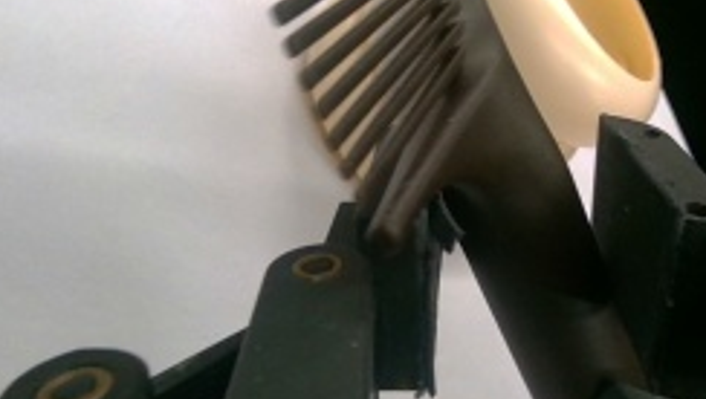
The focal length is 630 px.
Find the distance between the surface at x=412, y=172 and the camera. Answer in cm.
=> 8.6 centimetres
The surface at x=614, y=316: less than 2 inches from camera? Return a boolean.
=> False
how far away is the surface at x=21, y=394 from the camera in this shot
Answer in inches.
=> 2.4 inches
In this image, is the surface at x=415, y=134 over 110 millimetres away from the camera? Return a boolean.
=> False
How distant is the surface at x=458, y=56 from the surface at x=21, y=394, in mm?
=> 64 millimetres
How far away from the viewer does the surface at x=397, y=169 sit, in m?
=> 0.087 metres
